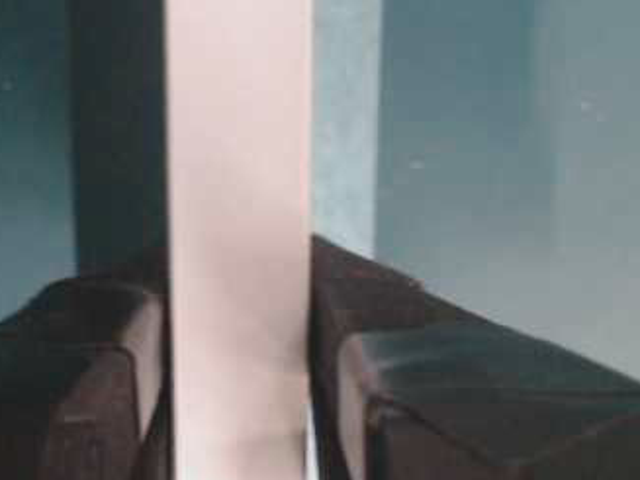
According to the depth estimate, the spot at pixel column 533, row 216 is 7.0 inches from the camera.
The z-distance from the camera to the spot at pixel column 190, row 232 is 5.2 inches.
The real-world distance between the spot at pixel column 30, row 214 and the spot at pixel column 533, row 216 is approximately 2.8 inches.
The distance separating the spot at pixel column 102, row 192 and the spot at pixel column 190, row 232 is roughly 1.8 inches.
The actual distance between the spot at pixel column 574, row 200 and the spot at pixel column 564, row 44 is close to 0.9 inches.
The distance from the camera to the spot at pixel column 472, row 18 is 6.6 inches.
